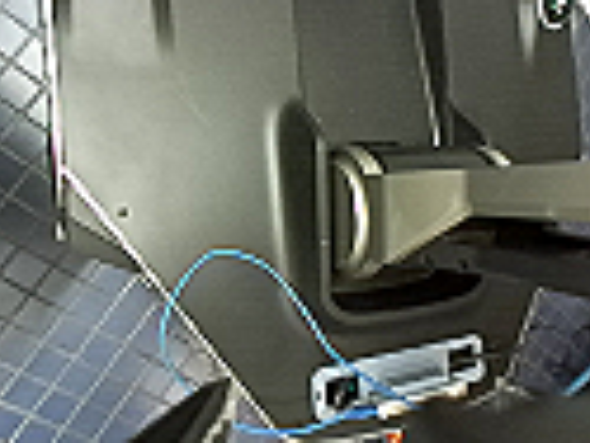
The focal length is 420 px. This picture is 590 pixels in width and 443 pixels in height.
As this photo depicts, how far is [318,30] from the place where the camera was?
19.48 inches

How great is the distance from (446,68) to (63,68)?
0.411 metres

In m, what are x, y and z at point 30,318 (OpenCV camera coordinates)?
(-0.392, 0.144, 0.617)

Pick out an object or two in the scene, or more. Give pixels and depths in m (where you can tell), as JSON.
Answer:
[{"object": "blue tiled floor", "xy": [21, 332], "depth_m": 0.614}, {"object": "blue cable", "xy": [257, 266]}]

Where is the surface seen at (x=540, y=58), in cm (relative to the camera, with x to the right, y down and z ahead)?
(32.7, -21.7, 56.9)

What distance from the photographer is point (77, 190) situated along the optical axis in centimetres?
35.6

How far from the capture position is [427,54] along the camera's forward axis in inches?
20.91

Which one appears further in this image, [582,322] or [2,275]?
[582,322]

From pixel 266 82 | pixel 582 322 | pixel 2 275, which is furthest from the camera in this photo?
pixel 582 322

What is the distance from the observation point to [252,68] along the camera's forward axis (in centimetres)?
41.9

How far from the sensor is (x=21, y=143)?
1.968 ft

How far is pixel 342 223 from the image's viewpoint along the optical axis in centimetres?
38.3

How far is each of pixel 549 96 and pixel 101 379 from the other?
0.781m

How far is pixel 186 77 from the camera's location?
15.54 inches

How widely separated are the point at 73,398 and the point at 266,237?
0.474 meters

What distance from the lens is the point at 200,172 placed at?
39.5 cm

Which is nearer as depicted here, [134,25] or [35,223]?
[134,25]

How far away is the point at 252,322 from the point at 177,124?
0.199 meters
